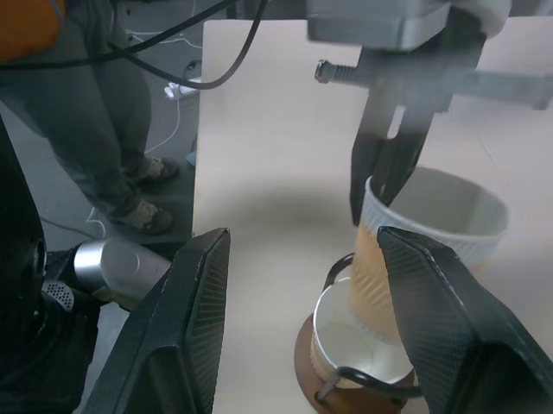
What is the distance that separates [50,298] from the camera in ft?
1.19

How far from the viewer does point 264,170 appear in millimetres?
426

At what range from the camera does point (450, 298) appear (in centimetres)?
6.5

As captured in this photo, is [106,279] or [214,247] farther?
[106,279]

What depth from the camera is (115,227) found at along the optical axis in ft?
3.92

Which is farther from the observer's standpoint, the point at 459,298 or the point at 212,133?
the point at 212,133

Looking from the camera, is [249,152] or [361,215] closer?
[361,215]

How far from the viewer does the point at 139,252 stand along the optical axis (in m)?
0.49

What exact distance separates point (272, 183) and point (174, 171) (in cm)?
99.6

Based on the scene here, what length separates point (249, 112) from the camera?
0.49 meters

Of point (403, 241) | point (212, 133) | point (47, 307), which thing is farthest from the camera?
point (212, 133)

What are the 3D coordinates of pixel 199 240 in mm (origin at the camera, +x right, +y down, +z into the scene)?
(-19, 8, 86)

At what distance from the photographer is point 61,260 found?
436mm

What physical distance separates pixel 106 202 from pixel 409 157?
3.488ft

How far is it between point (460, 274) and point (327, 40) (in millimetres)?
92

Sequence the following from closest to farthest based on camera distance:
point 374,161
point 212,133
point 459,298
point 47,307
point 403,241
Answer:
point 459,298, point 403,241, point 374,161, point 47,307, point 212,133

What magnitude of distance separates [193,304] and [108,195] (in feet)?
3.55

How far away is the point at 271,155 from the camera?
0.44 meters

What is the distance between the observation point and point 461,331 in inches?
2.43

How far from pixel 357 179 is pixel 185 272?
13.3 cm

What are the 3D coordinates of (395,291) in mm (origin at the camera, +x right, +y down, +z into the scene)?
(33, 23, 91)

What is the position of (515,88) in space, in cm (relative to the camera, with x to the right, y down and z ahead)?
(9.2, -4.5, 12.8)

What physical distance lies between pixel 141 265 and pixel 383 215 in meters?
0.41
